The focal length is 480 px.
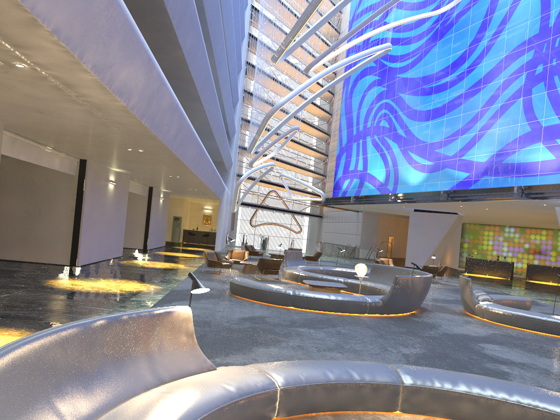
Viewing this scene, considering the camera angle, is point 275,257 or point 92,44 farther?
point 275,257

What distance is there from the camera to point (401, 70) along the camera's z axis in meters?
34.0

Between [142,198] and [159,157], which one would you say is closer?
[159,157]

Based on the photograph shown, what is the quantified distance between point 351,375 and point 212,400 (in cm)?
164

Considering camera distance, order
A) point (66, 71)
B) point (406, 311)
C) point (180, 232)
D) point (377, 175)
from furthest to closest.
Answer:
point (180, 232), point (377, 175), point (406, 311), point (66, 71)

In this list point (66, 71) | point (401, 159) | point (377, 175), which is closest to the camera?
point (66, 71)

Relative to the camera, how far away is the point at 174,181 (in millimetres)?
21151

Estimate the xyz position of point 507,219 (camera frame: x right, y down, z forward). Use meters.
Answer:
(15.27, -0.51, 32.56)

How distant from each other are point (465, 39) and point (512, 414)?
27954 mm

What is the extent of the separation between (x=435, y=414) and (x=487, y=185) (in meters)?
22.9

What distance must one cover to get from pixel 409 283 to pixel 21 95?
8723 millimetres

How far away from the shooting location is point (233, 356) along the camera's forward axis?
21.8ft

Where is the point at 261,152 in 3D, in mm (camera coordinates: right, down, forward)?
(-1178, -4601, 30254)

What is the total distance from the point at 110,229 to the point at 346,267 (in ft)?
45.9

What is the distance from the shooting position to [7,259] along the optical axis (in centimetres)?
1535

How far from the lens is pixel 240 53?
116 ft

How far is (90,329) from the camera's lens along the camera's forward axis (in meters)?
3.57

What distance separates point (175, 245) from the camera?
33972 mm

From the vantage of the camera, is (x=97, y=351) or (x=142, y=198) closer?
(x=97, y=351)

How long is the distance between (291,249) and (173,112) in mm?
19669

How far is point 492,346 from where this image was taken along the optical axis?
9.02 metres

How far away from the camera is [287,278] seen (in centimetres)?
1717

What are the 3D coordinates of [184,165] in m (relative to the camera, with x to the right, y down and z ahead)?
(-2.89, -1.85, 14.70)
